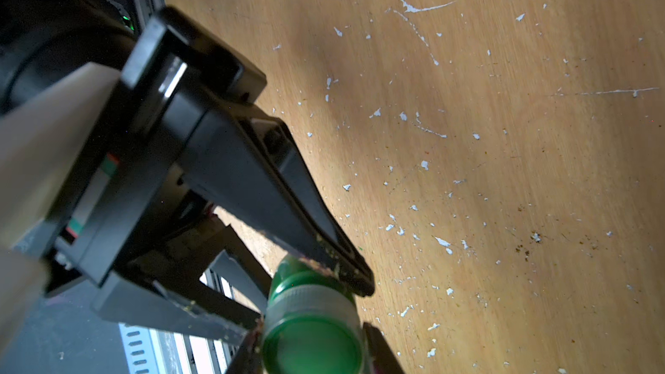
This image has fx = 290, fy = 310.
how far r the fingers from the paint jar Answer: 0.017 m
